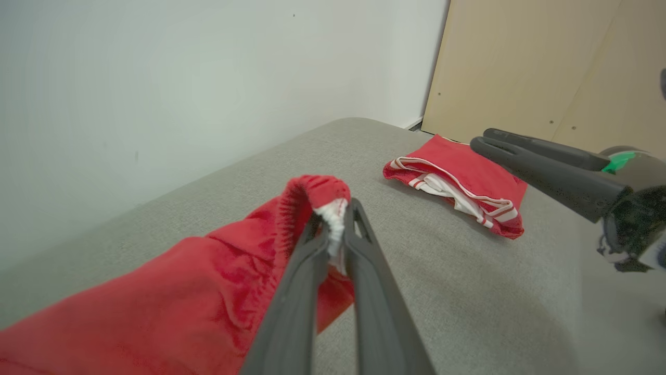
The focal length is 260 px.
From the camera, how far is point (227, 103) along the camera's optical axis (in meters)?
0.508

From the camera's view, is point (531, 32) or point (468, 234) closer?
point (468, 234)

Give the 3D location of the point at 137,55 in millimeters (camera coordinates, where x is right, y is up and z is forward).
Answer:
(-286, 187, 369)

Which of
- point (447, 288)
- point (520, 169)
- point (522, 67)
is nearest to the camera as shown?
point (520, 169)

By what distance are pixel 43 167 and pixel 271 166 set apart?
1.008 ft

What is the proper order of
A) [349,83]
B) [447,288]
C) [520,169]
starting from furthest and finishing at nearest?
[349,83]
[447,288]
[520,169]

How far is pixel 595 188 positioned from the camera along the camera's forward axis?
151 millimetres

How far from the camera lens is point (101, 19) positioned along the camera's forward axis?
0.323 meters

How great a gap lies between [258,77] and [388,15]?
1.804ft

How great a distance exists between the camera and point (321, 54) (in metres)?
0.659

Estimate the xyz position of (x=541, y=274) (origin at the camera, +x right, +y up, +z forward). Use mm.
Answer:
(232, -103, 269)

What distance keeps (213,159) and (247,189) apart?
22.4 centimetres

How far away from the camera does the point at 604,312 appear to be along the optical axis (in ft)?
0.769

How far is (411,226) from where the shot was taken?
1.018 ft

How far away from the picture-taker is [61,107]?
323 mm

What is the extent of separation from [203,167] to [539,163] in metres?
0.531

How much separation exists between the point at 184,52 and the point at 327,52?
0.367 metres

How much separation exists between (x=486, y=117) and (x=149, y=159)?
1221mm

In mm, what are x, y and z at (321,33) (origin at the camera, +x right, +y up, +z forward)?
(-21, 369, 632)

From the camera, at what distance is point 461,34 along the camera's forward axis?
1023 millimetres

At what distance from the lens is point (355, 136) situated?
0.563 m

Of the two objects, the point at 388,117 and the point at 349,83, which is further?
the point at 388,117

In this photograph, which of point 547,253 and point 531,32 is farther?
point 531,32
